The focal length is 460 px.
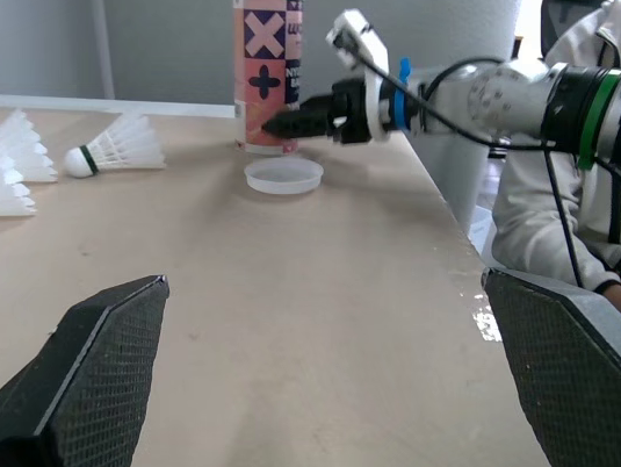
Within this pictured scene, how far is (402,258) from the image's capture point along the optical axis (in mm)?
302

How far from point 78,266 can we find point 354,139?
27.5 cm

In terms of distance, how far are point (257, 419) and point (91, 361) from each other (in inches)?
4.89

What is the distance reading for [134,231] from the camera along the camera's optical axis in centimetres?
31.2

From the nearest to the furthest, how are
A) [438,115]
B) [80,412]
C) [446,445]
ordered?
[80,412]
[446,445]
[438,115]

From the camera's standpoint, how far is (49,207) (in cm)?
34.0

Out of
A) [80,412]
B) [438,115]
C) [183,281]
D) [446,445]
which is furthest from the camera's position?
[438,115]

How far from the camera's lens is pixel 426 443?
170mm

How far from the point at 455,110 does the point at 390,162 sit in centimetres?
10.8

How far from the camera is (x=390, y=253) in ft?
1.009

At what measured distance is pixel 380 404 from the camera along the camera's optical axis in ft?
0.612

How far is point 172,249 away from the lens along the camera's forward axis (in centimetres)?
29.3

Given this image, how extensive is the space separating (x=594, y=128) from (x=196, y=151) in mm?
357

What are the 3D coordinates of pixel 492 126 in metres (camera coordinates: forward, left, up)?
(0.372, -0.146, 0.086)

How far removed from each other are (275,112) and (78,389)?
1.428ft

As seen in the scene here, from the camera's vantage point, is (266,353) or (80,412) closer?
(80,412)

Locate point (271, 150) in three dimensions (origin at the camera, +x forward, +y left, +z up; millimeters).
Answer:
(487, 42, 88)

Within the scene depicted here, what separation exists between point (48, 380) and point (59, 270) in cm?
23.1

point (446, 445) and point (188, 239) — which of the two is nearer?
point (446, 445)

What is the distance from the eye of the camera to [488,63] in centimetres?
38.5

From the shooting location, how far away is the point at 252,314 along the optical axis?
23.7cm

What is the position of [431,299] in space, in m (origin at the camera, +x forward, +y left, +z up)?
(0.261, -0.069, -0.038)
